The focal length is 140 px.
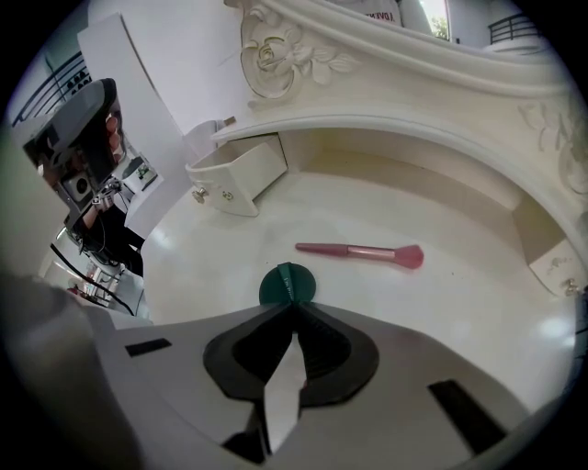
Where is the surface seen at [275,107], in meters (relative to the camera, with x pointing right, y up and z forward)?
(-0.042, 0.257, 0.224)

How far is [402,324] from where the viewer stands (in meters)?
0.08

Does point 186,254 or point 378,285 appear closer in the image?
point 378,285

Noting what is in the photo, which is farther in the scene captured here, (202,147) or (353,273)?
(202,147)

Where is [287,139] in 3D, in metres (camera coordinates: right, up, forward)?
(-0.012, 0.136, 0.179)

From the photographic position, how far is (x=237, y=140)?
222 mm

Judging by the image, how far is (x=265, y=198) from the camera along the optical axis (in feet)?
0.66

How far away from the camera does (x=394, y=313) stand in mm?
86

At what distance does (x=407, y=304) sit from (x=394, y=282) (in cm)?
2.1

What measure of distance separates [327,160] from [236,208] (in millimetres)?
174

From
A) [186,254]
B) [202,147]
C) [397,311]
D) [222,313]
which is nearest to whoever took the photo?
[397,311]

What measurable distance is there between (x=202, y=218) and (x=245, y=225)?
109 millimetres

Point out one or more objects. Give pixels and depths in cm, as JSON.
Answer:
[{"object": "green round case", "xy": [287, 282], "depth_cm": 11.6}, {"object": "pink brush", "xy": [358, 251], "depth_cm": 11.6}, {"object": "open drawer", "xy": [243, 171], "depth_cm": 15.3}]

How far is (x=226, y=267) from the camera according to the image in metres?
0.15

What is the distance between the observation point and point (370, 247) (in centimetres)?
11.6

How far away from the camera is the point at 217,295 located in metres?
0.13

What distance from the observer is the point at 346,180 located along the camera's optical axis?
0.18 meters

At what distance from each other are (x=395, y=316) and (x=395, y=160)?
0.24 m
